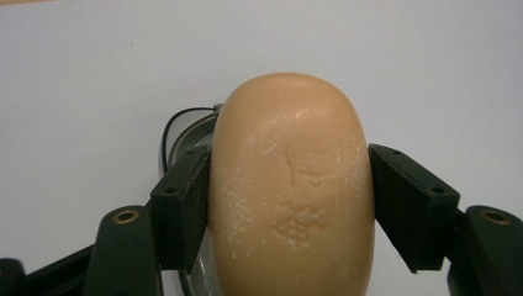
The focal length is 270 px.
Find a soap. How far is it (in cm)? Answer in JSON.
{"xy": [291, 200], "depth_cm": 7.6}
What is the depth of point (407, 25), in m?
0.309
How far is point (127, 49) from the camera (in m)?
0.242
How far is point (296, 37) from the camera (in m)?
0.276
